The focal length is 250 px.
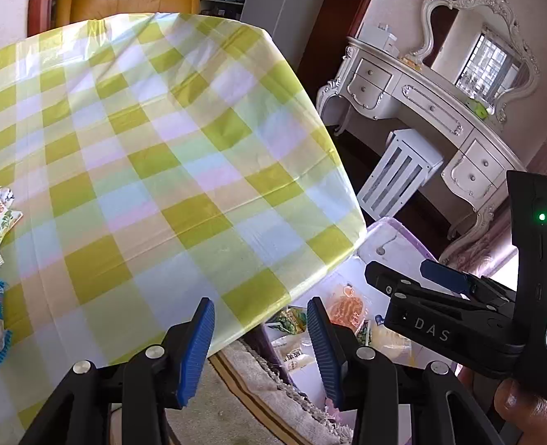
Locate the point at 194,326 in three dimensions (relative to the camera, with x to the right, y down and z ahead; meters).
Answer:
(-0.030, 0.040, 0.089)

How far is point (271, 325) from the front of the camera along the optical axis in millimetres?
336

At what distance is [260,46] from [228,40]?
0.065m

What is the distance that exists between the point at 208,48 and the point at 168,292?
0.390 meters

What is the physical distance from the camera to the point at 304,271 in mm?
251

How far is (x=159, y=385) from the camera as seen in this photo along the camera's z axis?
0.193 ft

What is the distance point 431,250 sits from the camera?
1.360 m

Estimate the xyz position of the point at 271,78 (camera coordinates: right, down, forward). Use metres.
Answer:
(-0.001, -0.206, 0.320)

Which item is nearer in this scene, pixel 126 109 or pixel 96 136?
pixel 96 136

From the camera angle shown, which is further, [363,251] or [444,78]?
[444,78]

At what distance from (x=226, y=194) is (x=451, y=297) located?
0.243 m

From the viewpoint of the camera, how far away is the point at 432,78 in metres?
1.147

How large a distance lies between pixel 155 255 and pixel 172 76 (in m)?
0.334

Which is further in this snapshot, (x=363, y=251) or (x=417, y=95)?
(x=417, y=95)

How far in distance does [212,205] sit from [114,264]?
120 millimetres

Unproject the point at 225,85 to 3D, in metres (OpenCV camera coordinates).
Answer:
(-0.069, -0.208, 0.341)

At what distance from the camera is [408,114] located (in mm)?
1329

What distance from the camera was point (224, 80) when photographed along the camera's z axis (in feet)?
1.114

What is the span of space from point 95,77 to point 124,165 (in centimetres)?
26.3

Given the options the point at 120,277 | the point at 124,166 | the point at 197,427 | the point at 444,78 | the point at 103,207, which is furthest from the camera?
the point at 444,78

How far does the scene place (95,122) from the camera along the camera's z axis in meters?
0.300

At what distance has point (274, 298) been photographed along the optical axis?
0.223 m

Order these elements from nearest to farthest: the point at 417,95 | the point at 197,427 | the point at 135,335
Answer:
the point at 197,427, the point at 135,335, the point at 417,95
